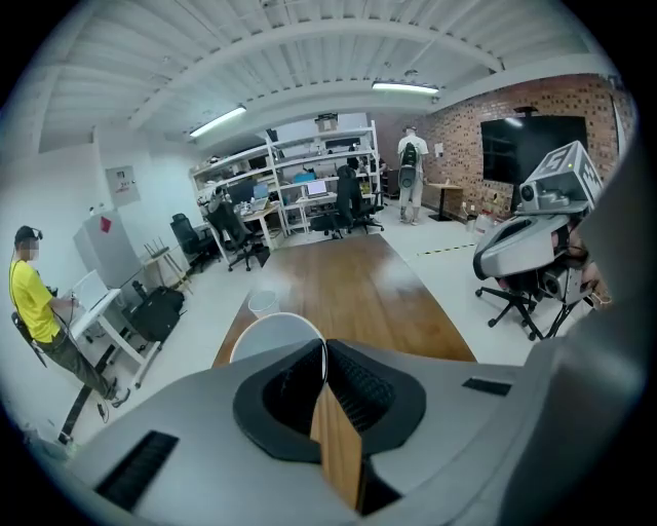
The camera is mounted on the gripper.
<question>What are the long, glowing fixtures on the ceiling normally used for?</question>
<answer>They are normally used to illuminate a room.</answer>
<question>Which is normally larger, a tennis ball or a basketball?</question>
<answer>A basketball is normally larger than a tennis ball.</answer>
<question>Camera-to-bench at <350, 289> range, in feet?</question>
<answer>1.6 ft</answer>
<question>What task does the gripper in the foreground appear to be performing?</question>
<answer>Handling a white, round-rimmed object</answer>
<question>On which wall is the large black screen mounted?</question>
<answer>On the brick wall</answer>
